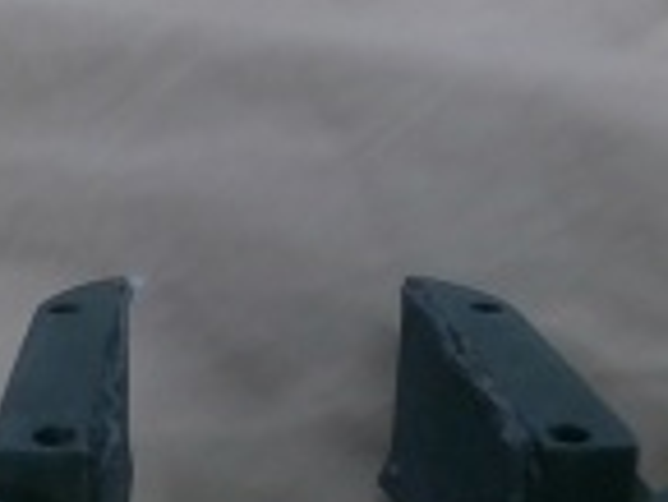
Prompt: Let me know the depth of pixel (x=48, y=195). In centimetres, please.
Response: around 16.6 cm

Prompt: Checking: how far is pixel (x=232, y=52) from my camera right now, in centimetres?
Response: around 18.3 cm

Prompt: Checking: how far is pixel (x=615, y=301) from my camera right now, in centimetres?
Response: around 15.8 cm

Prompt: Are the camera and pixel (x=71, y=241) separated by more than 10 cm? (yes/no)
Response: yes

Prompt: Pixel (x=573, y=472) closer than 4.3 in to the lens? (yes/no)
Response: yes

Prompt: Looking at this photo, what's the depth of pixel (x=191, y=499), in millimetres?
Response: around 126 mm

